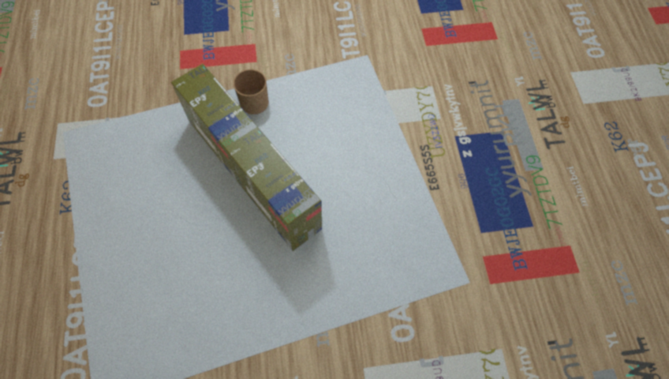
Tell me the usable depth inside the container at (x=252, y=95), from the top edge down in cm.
3.8 centimetres
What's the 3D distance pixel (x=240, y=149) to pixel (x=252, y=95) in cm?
11.1 centimetres
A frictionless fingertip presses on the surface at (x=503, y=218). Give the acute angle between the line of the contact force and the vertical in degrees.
0 deg
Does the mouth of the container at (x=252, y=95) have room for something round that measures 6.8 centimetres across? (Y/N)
N
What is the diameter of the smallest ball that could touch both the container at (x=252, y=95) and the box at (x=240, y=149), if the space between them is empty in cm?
2.0 centimetres
